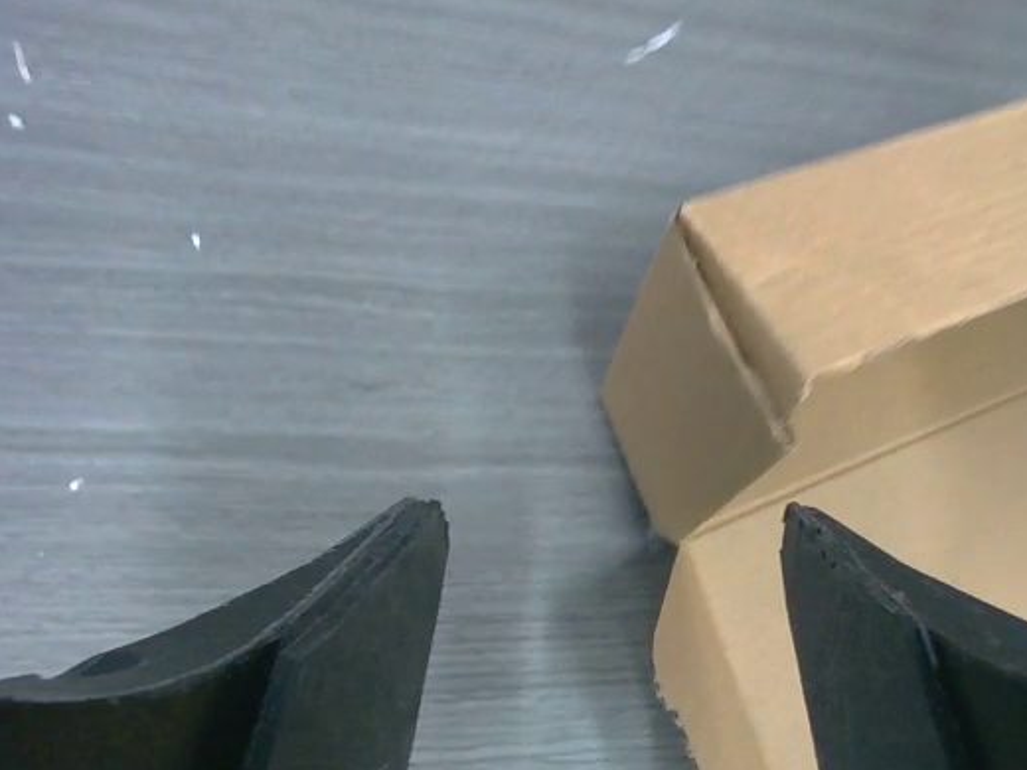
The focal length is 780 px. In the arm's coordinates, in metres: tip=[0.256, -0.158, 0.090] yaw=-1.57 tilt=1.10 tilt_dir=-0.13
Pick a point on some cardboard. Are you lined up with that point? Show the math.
Cardboard: at (862, 338)
Where the gripper would land, going straight down: (548, 548)
Error right in the picture ≈ 0.040 m
Error up in the picture ≈ 0.032 m
Picture right, in the arm's axes = (cos(yaw), sin(yaw)) = (cos(-1.57), sin(-1.57)) = (0.001, -1.000)
Picture up, in the arm's axes = (-sin(yaw), cos(yaw)) = (1.000, 0.001)
Move = error right × picture right + error up × picture up = 0.040 × (0.001, -1.000) + 0.032 × (1.000, 0.001) = (0.032, -0.040) m
Target = tip + move = (0.256, -0.158) + (0.032, -0.040) = (0.288, -0.198) m
Length of the move = √(0.032² + (-0.040)²) = 0.051 m
Lined up (within 0.02 m)? 0.051 ≥ 0.02, so no
